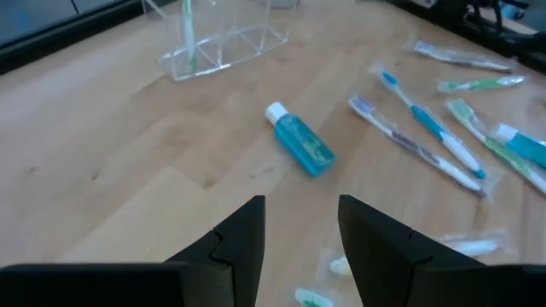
> Estimate the camera's range to the blue bottle at (296, 136). I need it in centimeters. Reply in plain English.
Looking through the camera, the blue bottle at (296, 136) is about 28.0 cm away.
> How far does the toothbrush at (421, 115) sit to either side of the jaws? I need it in centimeters. Reply in plain English.
With respect to the gripper tips, the lateral displacement of the toothbrush at (421, 115) is 17.6 cm right.
> How far ahead of your fingertips is the toothbrush at (421, 115), counting only the way the gripper faces? I need it in centimeters. Reply in plain English.
In the gripper's forward direction, the gap from the tips to the toothbrush at (421, 115) measures 25.2 cm.
